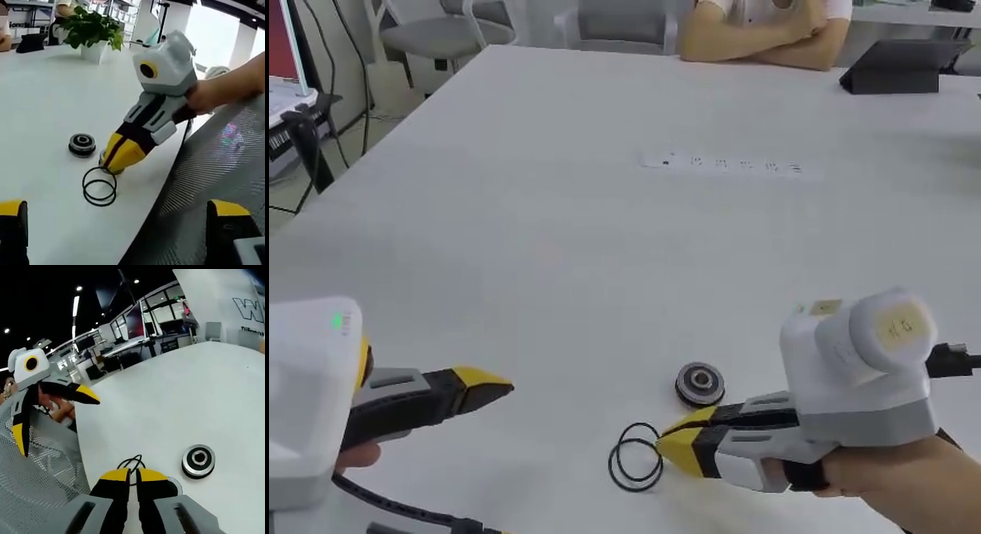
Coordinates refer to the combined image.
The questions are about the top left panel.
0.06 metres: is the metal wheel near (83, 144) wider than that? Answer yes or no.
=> No.
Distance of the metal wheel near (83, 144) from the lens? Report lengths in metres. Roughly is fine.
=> 0.27
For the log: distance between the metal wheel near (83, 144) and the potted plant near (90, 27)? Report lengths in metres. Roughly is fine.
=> 0.76
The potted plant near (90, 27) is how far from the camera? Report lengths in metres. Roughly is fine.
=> 0.80
